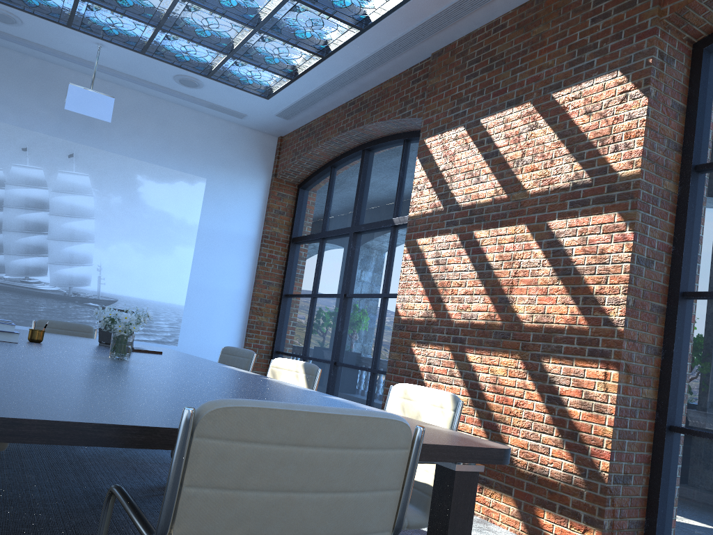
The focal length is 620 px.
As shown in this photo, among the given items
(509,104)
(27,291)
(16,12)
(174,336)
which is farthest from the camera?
(174,336)

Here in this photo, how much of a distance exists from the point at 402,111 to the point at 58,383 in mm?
5116

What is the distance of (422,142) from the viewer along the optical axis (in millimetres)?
5875

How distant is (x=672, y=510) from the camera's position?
147 inches

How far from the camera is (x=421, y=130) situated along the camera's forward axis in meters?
5.92

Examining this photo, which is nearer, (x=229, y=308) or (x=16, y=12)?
(x=16, y=12)

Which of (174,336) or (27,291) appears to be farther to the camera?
(174,336)

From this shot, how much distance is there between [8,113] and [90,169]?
108cm

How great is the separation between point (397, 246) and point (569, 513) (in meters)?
3.66

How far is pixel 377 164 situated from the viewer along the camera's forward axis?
7.51 metres

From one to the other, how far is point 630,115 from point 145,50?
5.31m

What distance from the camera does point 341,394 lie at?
7273 mm

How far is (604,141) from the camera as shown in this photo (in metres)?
4.05

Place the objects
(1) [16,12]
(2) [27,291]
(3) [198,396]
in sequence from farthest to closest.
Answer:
(2) [27,291], (1) [16,12], (3) [198,396]

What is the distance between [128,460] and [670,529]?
3.68 m

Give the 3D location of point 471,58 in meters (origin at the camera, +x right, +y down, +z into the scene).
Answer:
(1.02, -2.06, 5.44)

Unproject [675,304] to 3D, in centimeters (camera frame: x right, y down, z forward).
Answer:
(199, 8, 385)

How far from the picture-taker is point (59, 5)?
6172 mm

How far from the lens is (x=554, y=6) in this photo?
467 centimetres

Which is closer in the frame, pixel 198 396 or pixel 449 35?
pixel 198 396

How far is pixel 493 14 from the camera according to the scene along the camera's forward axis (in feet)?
17.0

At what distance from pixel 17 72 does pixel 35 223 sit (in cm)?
182

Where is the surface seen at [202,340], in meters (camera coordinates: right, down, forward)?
(-2.14, 0.67, 8.59)
